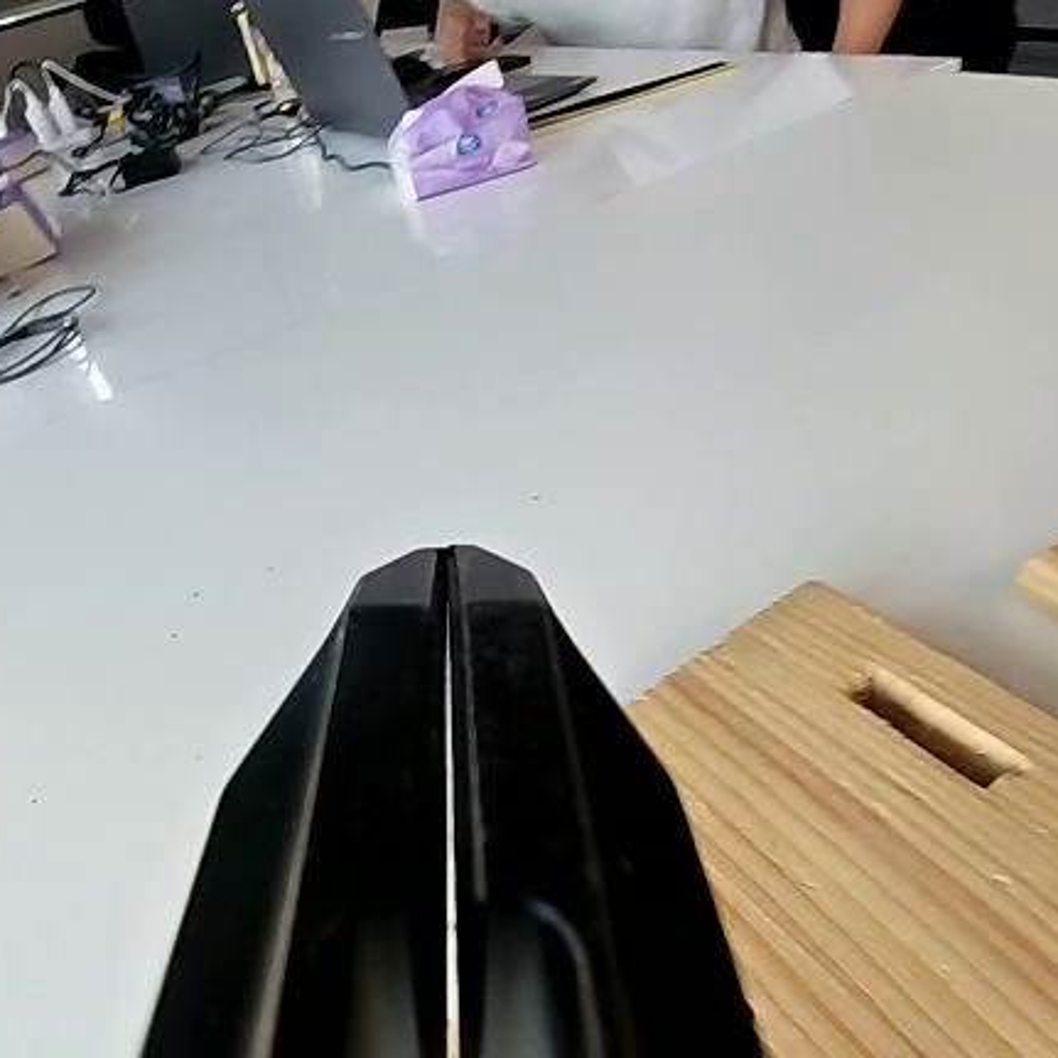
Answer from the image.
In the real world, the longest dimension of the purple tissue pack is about 125 mm.
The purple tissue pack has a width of 82 mm.
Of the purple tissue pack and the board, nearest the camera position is the board.
